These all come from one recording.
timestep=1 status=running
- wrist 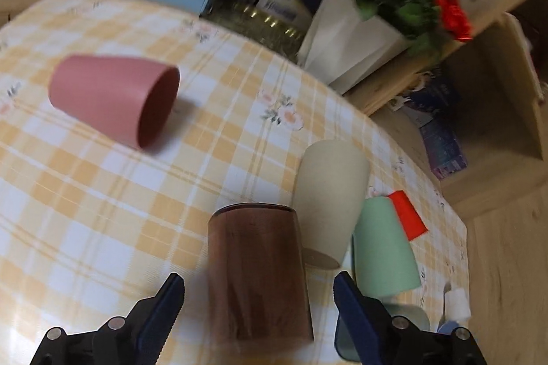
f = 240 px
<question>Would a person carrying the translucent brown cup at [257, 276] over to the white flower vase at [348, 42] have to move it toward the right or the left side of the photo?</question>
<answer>right</answer>
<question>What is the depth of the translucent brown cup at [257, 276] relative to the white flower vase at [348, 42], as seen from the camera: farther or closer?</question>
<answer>closer</answer>
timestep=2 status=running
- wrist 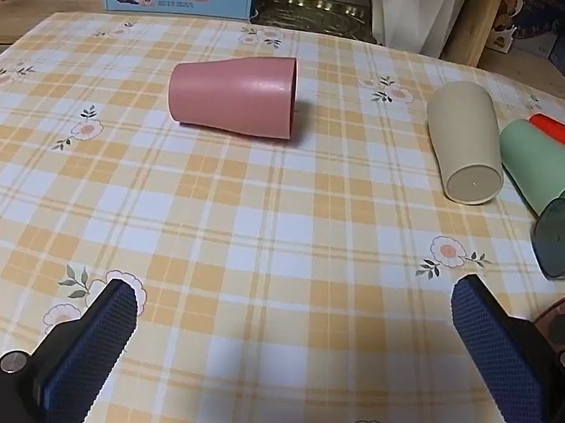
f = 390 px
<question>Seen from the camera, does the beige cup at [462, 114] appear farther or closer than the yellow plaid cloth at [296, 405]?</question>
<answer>farther</answer>
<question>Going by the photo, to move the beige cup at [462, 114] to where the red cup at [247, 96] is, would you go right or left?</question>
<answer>left</answer>
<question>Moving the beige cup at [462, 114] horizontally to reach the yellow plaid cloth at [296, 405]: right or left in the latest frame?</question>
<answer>left</answer>
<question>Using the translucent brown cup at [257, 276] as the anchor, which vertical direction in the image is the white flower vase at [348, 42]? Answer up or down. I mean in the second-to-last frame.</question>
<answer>up</answer>
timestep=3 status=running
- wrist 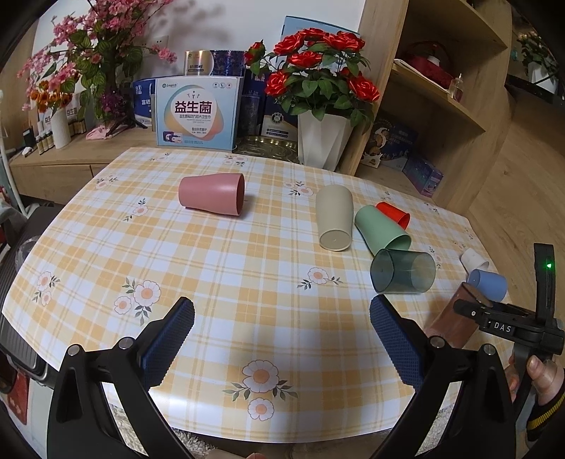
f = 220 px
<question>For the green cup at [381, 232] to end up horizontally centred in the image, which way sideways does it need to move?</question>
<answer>left</answer>
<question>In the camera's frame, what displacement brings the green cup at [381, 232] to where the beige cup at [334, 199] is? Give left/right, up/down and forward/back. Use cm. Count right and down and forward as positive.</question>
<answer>[-7.4, -5.4, 2.7]</answer>
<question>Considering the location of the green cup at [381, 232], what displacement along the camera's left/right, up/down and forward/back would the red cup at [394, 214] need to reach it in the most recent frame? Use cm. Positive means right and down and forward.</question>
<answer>[-6.0, 3.5, -5.5]</answer>
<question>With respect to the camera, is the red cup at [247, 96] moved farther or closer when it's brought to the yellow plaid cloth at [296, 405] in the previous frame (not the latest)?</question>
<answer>closer</answer>
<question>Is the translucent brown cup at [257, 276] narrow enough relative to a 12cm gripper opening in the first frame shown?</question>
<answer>Yes.</answer>
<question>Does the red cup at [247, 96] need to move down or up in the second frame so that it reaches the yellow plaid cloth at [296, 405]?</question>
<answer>down</answer>
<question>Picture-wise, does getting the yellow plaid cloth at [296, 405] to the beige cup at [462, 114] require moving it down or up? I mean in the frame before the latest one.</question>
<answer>up</answer>
